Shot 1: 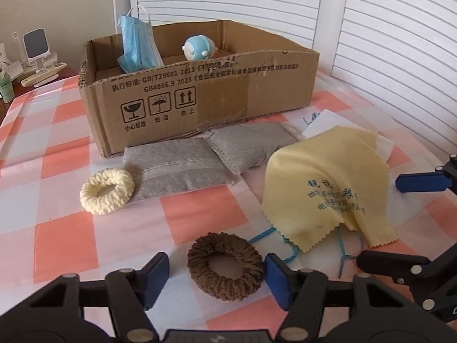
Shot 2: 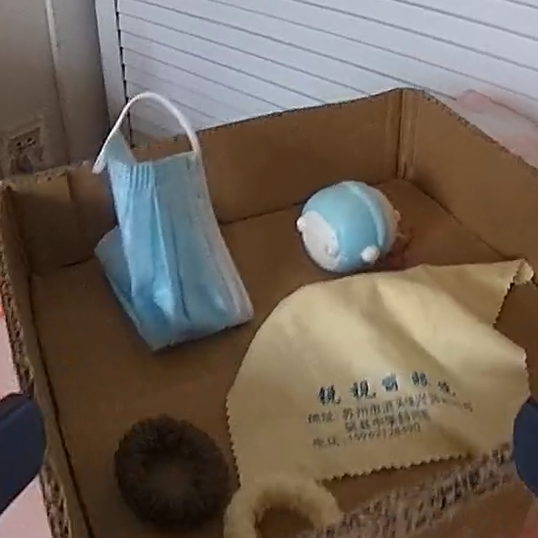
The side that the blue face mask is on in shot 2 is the left.
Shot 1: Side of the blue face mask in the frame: left.
